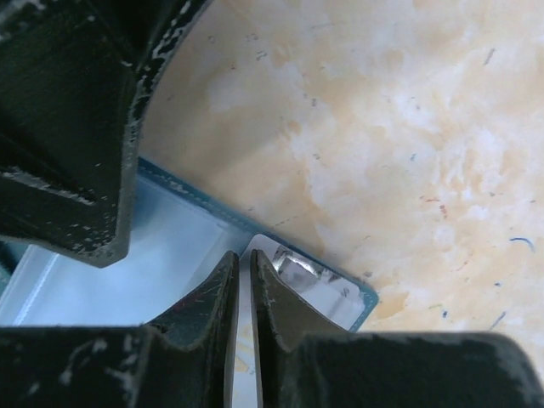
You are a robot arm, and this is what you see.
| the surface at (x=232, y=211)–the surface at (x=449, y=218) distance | 11 centimeters |
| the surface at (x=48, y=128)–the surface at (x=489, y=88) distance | 18 centimeters |
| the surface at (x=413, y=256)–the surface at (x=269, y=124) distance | 10 centimeters |
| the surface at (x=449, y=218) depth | 19 centimeters |
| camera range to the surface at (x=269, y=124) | 15 centimeters |
